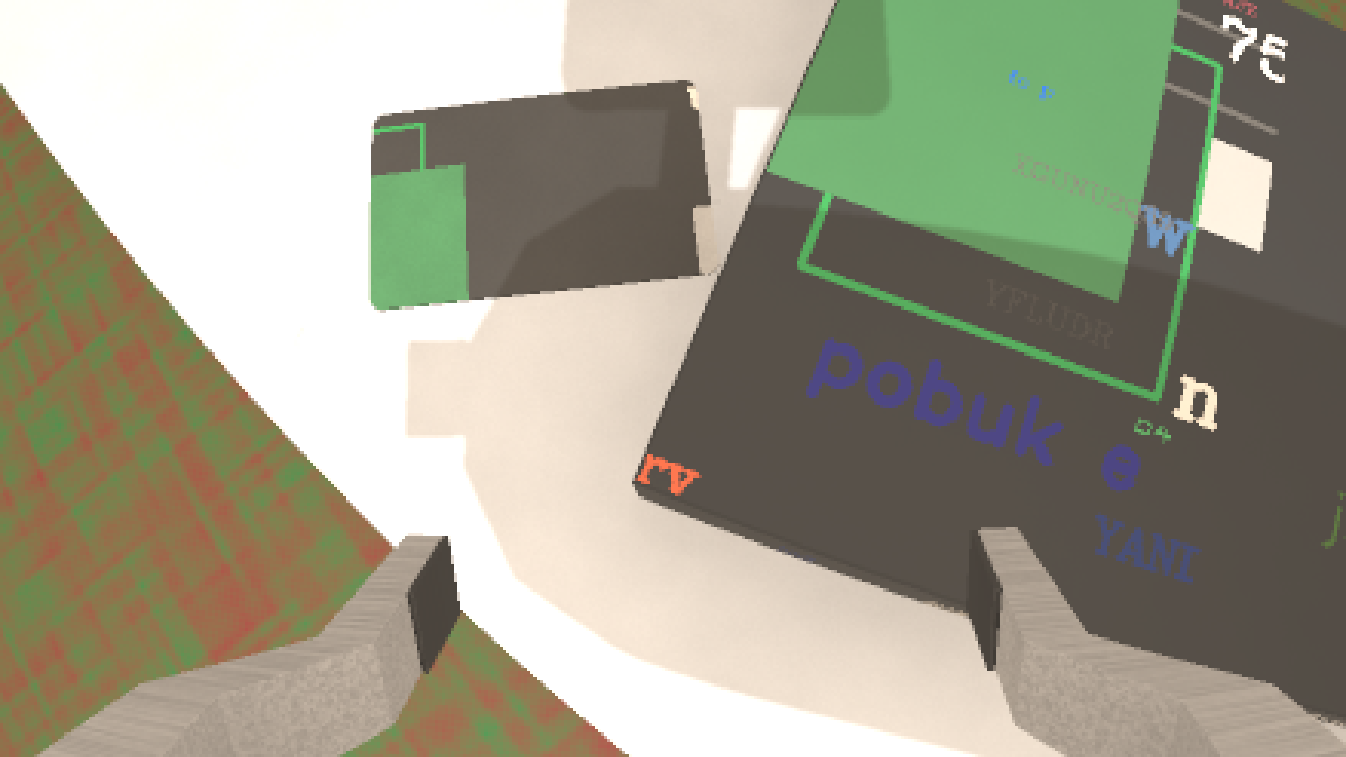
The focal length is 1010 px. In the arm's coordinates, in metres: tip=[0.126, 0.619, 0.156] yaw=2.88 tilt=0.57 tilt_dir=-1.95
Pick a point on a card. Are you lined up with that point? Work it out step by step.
Card: pixel (541, 194)
Spot straight below the gripper: (706, 598)
Error right in the picture ≈ -0.040 m
Error up in the picture ≈ 0.097 m
Picture right, in the arm's axes = (cos(yaw), sin(yaw)) = (cos(2.88), sin(2.88)) = (-0.966, 0.259)
Picture up, in the arm's axes = (-sin(yaw), cos(yaw)) = (-0.259, -0.966)
Move = error right × picture right + error up × picture up = -0.040 × (-0.966, 0.259) + 0.097 × (-0.259, -0.966) = (0.014, -0.104) m
New position = tip + move = (0.126, 0.619) + (0.014, -0.104) = (0.140, 0.515) m
Distance to move = √(0.014² + (-0.104)²) = 0.105 m
Lined up (within 0.02 m)? 0.105 ≥ 0.02, so no
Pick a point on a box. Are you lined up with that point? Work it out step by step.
Box: pixel (1126, 311)
Spot straight below the gripper: (706, 598)
Error right in the picture ≈ 0.095 m
Error up in the picture ≈ 0.060 m
Picture right, in the arm's axes = (cos(yaw), sin(yaw)) = (cos(2.88), sin(2.88)) = (-0.966, 0.259)
Picture up, in the arm's axes = (-sin(yaw), cos(yaw)) = (-0.259, -0.966)
Move = error right × picture right + error up × picture up = 0.095 × (-0.966, 0.259) + 0.060 × (-0.259, -0.966) = (-0.107, -0.033) m
New position = tip + move = (0.126, 0.619) + (-0.107, -0.033) = (0.019, 0.586) m
Distance to move = √((-0.107)² + (-0.033)²) = 0.112 m
Lined up (within 0.02 m)? 0.112 ≥ 0.02, so no
